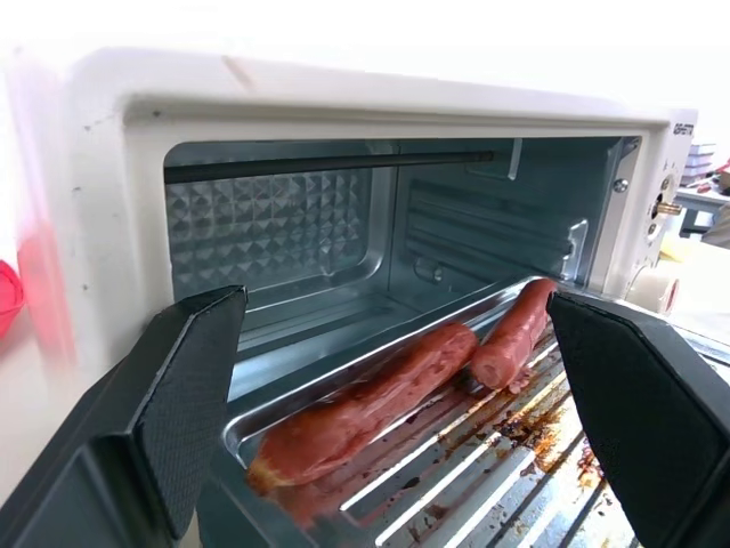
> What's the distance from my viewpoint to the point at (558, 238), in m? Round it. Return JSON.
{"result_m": 0.32}
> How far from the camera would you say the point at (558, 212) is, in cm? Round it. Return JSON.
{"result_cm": 32}
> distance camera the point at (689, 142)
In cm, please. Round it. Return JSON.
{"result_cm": 30}
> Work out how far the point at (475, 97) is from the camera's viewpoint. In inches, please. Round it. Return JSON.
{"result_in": 5}
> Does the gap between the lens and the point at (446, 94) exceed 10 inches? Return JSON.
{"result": false}
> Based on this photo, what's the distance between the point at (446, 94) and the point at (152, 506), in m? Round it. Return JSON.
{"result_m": 0.12}
